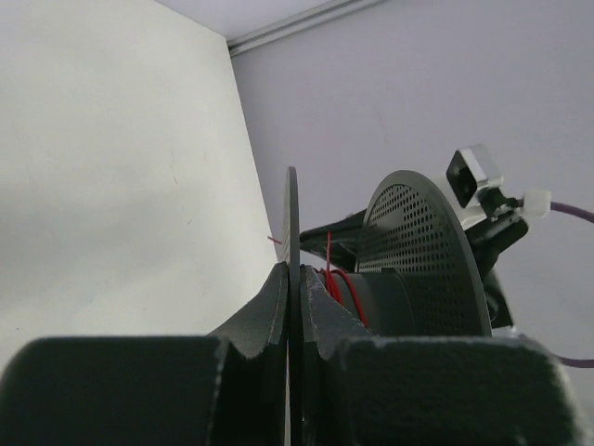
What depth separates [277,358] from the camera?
0.230ft

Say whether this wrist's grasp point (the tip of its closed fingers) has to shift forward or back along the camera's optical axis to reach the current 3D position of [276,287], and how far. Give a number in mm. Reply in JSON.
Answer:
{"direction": "back", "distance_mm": 37}

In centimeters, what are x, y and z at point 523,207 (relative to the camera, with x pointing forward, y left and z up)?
(32.9, -20.5, 1.9)

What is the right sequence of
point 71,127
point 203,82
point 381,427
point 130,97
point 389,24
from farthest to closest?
point 389,24
point 203,82
point 130,97
point 71,127
point 381,427

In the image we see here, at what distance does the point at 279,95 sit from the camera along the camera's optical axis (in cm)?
83.3

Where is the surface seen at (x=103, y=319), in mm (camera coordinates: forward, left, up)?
(406, 220, -101)

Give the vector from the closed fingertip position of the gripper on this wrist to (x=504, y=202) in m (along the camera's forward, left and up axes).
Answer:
(0.158, -0.176, 0.040)

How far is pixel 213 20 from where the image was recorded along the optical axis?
2.296 ft

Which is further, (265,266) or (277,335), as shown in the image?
(265,266)

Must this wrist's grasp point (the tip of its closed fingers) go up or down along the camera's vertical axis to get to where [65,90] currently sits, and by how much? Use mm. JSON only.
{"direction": "up", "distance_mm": 172}

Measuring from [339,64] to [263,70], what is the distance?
0.578 ft

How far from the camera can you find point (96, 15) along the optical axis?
462 mm

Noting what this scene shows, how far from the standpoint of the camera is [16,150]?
34.6 centimetres

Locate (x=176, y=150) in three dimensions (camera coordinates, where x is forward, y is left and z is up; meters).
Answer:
(0.575, 0.194, 0.125)

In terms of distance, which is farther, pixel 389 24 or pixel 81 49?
pixel 389 24

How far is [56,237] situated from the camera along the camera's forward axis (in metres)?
0.370

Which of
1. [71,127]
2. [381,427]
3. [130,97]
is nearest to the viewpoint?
[381,427]

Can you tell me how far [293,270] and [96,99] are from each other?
43.8cm

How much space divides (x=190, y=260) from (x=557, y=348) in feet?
2.513

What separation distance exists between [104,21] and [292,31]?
1.387 ft

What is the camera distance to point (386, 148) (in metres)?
0.789

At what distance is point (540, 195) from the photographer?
12.59 inches

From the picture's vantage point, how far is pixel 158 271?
1.625ft

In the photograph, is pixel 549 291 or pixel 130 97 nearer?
pixel 130 97

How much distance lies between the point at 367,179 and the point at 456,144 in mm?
195

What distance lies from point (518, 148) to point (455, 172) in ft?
1.576

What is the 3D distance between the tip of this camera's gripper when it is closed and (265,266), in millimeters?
659
